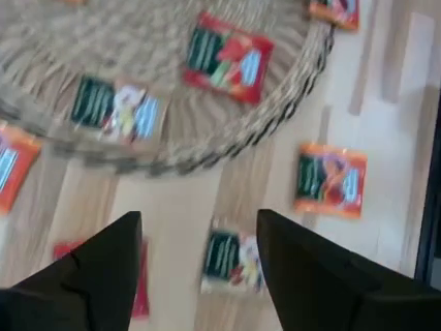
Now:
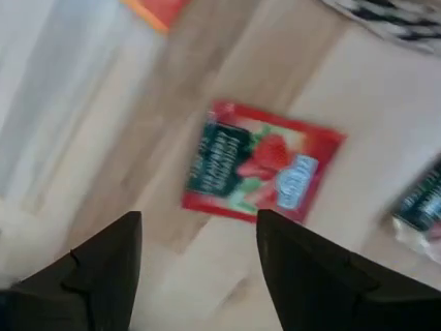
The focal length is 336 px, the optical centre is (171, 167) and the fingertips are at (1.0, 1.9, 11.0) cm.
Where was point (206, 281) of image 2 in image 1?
out of view
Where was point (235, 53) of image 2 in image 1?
[58, 212]
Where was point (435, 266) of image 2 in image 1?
[249, 301]
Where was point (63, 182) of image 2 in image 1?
out of view
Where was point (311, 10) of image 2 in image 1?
[93, 176]
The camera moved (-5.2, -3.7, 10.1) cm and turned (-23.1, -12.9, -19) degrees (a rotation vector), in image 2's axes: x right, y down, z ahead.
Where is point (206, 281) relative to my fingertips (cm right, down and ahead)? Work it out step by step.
In image 1: out of view, so can't triangulate
Depth by eye ≈ 21.9 cm
Right of the camera = (x − centre x) × depth ÷ focal length = (206 − 171) × 21.9 ÷ 336 = 2.3 cm
Down from the camera = (y − centre y) × depth ÷ focal length = (281 − 167) × 21.9 ÷ 336 = 7.4 cm
Offset = (right, down, depth) − fingertips = (2.3, 7.4, 21.9) − (1.0, 1.9, 11.0) = (1.3, 5.5, 10.9) cm
Would closing now pinch that exact spot? no
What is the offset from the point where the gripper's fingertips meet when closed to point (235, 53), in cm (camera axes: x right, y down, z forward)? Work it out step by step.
In image 1: (58, 212)
Lens distortion: small
With the camera's turn undone = (58, 212) rotated by (23.1, 12.9, 19) degrees = (148, 50)
Shift in x = 148 − 235 = -87 px
Pixels from centre = 148 − 171 = -23 px
Depth = (focal length × move right − pixels from centre × move ahead) ÷ shift = (336 × (-5.2) − (-23) × 10.1) ÷ (-87) = (-1747.2 − (-232.3)) ÷ (-87) = -1514.9 ÷ (-87) = 17.4 cm
Right of the camera = (x − centre x) × depth ÷ focal length = (235 − 171) × 17.4 ÷ 336 = 3.3 cm
Down from the camera = (y − centre y) × depth ÷ focal length = (53 − 167) × 17.4 ÷ 336 = -5.9 cm
Offset = (right, down, depth) − fingertips = (3.3, -5.9, 17.4) − (1.0, 1.9, 11.0) = (2.3, -7.8, 6.4) cm
Would closing now pinch that exact spot? no
